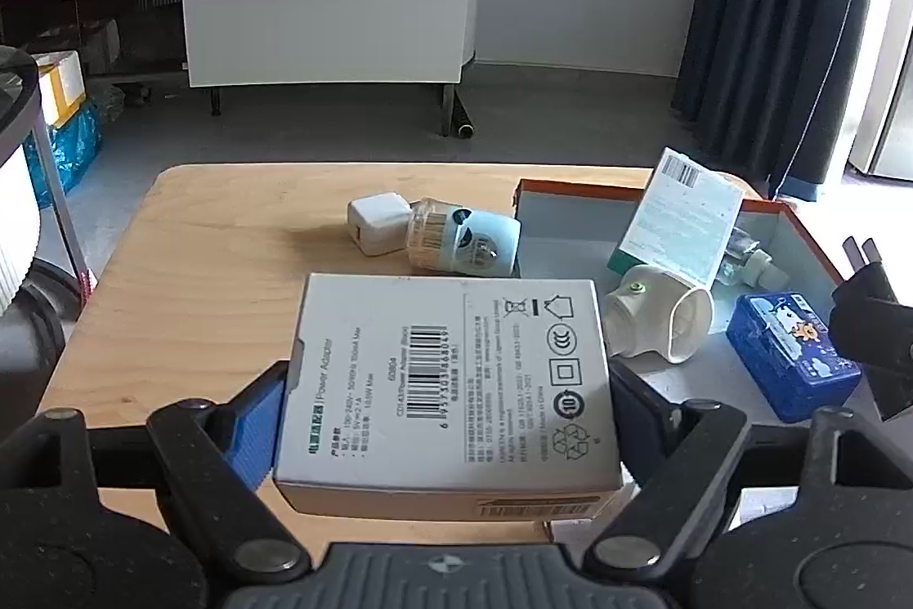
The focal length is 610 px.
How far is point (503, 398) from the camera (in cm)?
12.2
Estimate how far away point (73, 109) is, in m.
1.12
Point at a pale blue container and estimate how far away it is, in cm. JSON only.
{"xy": [461, 244], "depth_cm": 37.7}
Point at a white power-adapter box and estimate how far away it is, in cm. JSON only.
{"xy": [449, 382], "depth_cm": 12.4}
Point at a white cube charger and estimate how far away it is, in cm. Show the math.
Pixel: (375, 223)
Edge pixels: (374, 195), (389, 253)
Apparent size = √((389 - 374)² + (253 - 195)²) = 60 px
Physical size ≈ 4.3 cm
Depth = focal length × physical size / apparent size = 610 × 4.3 / 60 = 43.7 cm
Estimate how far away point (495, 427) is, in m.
0.12
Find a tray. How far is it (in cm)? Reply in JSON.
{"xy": [808, 239], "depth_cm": 39.0}
